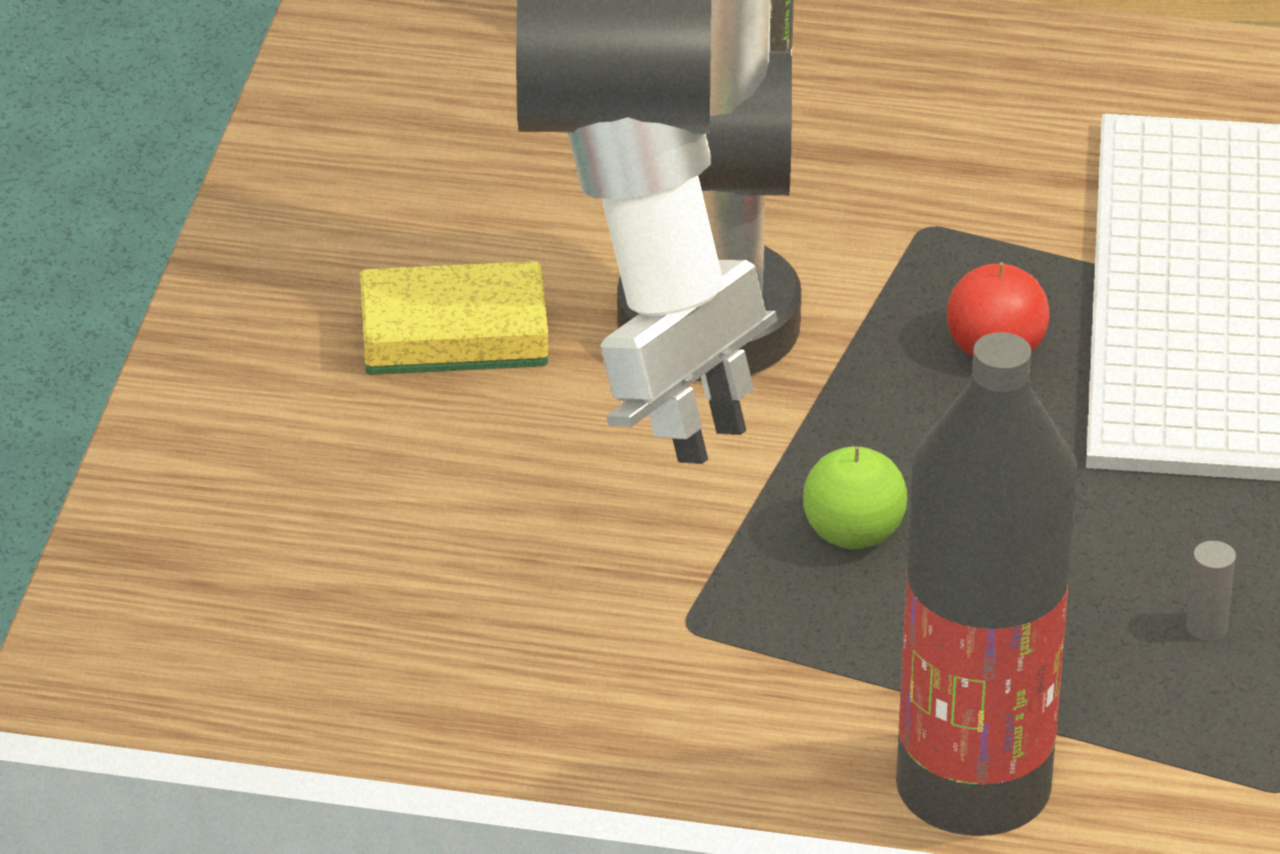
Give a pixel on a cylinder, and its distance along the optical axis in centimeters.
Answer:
(1211, 590), 269.7 centimeters

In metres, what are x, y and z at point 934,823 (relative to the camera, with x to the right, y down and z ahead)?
(0.164, 0.221, 2.601)

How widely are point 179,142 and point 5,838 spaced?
7.228 feet

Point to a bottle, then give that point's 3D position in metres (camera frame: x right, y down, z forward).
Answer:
(985, 602), at (0.185, 0.094, 2.487)

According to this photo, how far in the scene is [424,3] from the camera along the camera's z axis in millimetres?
3231

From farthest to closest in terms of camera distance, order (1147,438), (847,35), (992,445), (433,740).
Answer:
1. (847,35)
2. (1147,438)
3. (433,740)
4. (992,445)

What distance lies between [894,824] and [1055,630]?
16.0 centimetres

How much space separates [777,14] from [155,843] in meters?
0.907

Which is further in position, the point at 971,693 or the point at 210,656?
the point at 210,656

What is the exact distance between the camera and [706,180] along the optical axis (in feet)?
9.271

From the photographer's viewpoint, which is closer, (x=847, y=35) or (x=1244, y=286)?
(x=1244, y=286)

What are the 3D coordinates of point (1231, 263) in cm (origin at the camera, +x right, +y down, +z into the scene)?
(37.8, -10.4, 297.4)

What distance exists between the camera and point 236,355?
2928 millimetres

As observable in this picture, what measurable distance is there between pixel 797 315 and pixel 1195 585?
35.3 cm

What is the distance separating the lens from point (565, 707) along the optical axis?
2677 mm

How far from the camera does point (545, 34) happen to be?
2289 mm

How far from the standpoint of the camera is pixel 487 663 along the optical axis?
2706 mm

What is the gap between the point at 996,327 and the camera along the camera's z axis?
9.458ft

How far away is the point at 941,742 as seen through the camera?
8.400 ft
